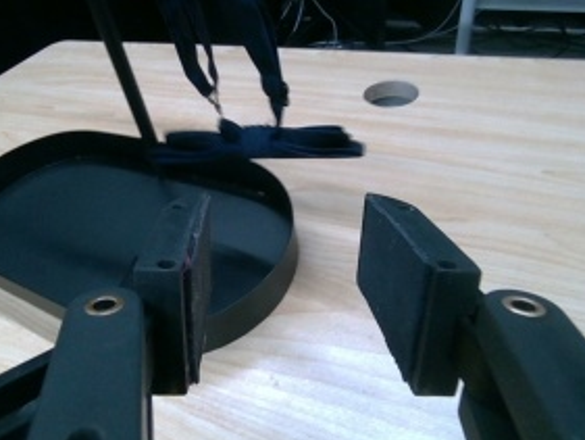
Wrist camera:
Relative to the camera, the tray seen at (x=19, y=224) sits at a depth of 35.2 cm.
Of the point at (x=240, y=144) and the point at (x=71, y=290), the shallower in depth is the point at (x=240, y=144).
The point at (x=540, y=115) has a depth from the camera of 37.6 cm.
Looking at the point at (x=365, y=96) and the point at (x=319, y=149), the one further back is the point at (x=365, y=96).
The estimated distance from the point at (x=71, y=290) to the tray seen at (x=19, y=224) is 10.5 cm.
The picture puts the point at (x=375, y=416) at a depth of 21.9 cm.
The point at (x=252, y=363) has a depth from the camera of 24.4 cm.
